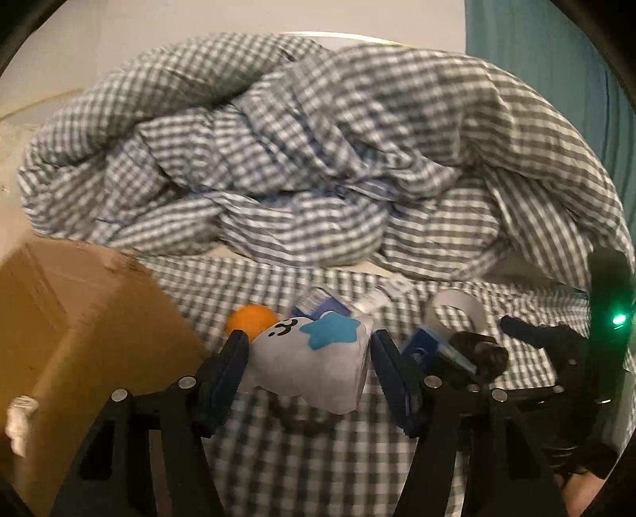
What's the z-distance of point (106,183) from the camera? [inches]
Approx. 11.0 in.

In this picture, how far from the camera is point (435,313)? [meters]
Approx. 0.296 m.

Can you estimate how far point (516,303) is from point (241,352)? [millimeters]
Approx. 395 mm.

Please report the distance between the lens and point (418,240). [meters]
Approx. 0.324 m.

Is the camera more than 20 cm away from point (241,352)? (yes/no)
No.

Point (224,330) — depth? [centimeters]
Approx. 26.5 cm.

